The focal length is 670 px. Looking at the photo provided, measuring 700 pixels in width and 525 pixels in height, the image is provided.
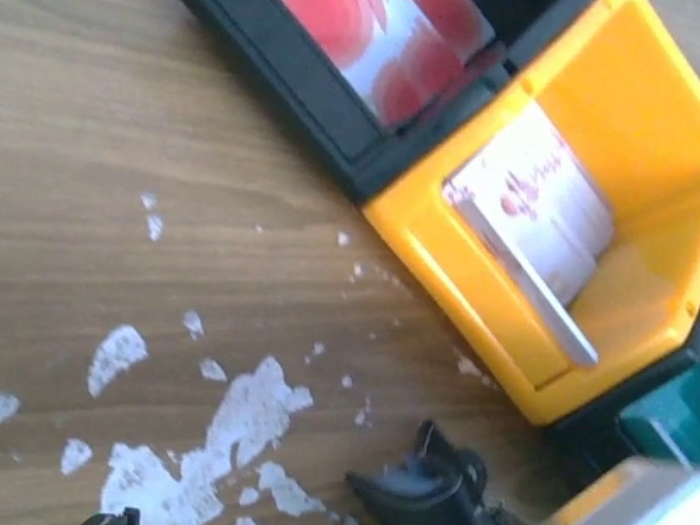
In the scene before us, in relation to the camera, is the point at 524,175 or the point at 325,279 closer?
the point at 325,279

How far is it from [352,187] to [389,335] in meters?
0.07

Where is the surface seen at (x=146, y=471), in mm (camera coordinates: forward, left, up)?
(216, 69, -71)

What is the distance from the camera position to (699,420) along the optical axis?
360mm

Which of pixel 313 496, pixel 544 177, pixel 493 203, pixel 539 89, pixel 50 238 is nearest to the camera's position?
pixel 50 238

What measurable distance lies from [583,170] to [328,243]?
17.1 cm

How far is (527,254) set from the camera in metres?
0.33

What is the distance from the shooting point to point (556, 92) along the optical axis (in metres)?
0.37

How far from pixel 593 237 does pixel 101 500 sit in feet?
0.91

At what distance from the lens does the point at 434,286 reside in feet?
0.90

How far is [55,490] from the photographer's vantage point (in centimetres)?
19.9

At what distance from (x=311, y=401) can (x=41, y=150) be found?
5.39 inches

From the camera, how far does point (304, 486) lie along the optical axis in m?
0.25

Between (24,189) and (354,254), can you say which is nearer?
(24,189)

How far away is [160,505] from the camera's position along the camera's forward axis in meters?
0.21

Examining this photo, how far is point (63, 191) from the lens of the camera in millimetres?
232

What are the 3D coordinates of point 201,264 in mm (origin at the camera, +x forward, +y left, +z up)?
(253, 57, -1)

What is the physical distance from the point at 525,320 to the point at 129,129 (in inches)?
6.84

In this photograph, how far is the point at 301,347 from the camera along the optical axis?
0.870 feet

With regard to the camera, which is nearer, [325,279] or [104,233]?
[104,233]

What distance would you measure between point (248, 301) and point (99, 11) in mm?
130

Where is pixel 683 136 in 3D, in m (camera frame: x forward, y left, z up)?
(0.355, -0.168, 0.063)

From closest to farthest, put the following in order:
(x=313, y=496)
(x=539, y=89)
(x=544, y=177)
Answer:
(x=313, y=496) → (x=539, y=89) → (x=544, y=177)
